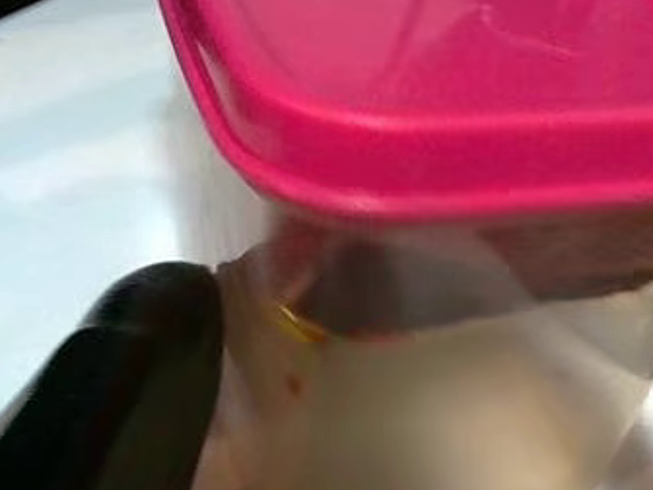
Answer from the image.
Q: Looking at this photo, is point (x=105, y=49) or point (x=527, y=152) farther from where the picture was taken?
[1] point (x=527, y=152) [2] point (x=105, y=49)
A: 2
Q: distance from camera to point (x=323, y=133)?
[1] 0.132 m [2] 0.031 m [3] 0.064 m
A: 3
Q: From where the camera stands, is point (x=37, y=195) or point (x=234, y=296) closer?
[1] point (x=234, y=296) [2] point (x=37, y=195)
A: 1
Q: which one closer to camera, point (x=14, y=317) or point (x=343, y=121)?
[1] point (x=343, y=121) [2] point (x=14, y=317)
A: 1
